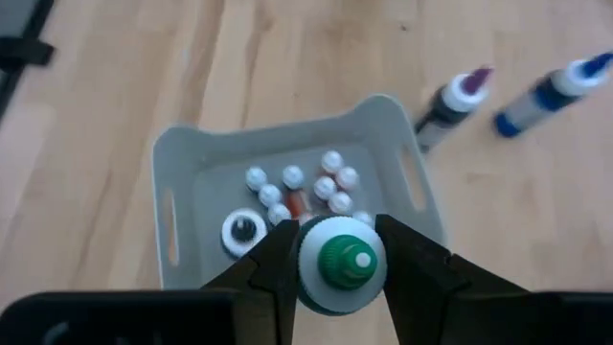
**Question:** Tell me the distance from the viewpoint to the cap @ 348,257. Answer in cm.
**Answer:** The cap @ 348,257 sits about 7.6 centimeters away.

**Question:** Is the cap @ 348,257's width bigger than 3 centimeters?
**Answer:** No

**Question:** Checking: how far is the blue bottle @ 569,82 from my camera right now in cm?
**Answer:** Looks like 25.9 centimeters.

